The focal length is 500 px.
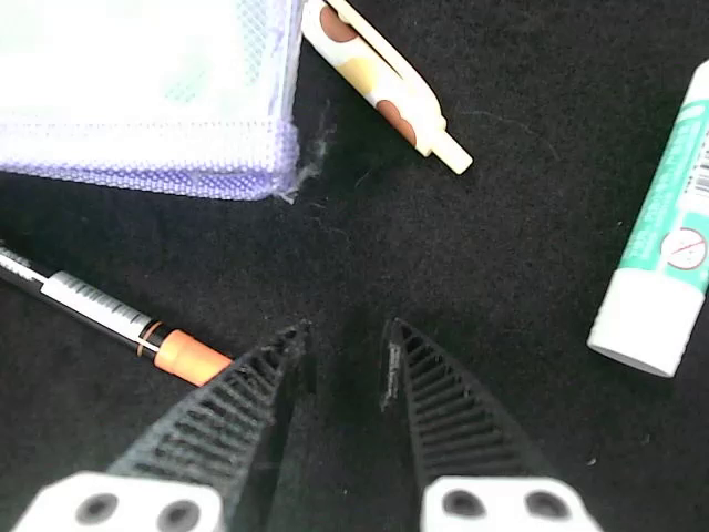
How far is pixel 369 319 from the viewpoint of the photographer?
0.143 metres

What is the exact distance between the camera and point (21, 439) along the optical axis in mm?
143

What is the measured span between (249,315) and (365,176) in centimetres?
5.2

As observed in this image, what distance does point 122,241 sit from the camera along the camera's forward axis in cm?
14.6

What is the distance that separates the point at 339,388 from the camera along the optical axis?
14.2 centimetres

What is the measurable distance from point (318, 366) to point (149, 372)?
1.89 inches

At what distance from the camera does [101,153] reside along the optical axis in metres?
0.111

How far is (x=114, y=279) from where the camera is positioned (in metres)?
0.145

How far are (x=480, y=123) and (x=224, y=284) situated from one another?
8.8 centimetres

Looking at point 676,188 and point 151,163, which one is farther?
point 676,188

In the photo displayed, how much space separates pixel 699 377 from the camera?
138 mm

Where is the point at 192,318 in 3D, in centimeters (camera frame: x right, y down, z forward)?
(-4.5, 1.7, 14.4)

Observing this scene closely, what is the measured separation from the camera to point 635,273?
0.131 metres

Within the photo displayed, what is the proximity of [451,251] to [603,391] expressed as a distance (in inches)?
2.24

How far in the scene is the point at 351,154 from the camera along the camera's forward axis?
14.6 centimetres

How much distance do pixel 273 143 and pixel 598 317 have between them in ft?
0.321

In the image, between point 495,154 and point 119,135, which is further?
point 495,154

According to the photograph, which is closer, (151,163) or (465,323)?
(151,163)

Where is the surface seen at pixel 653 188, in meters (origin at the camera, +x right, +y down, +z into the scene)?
(0.083, -0.019, 0.137)

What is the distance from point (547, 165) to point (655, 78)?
4.1 centimetres

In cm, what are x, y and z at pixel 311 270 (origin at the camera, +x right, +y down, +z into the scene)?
(-1.0, 0.3, 14.4)
